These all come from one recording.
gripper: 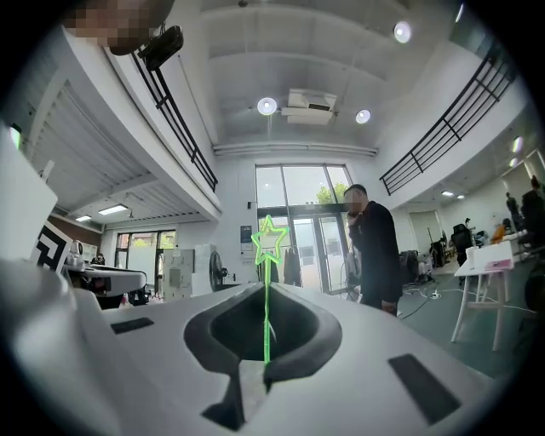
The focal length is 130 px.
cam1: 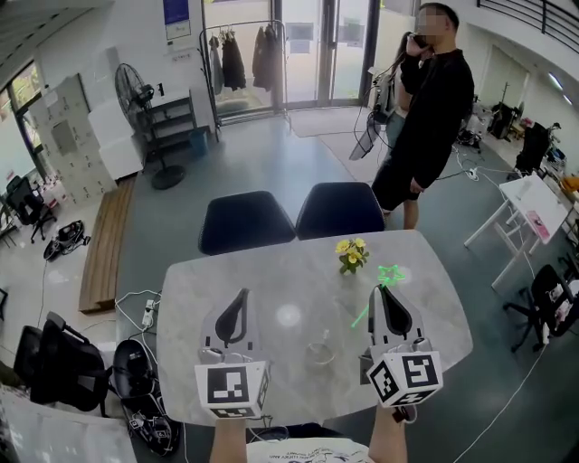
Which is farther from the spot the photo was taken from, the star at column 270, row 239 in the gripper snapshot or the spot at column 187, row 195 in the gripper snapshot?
The star at column 270, row 239 in the gripper snapshot.
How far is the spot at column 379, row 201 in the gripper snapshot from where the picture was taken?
Approx. 3.58 metres.
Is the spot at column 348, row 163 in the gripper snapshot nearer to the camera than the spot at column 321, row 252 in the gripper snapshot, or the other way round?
The spot at column 321, row 252 in the gripper snapshot.
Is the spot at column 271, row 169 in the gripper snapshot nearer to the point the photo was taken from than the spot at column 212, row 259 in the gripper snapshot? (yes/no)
No.
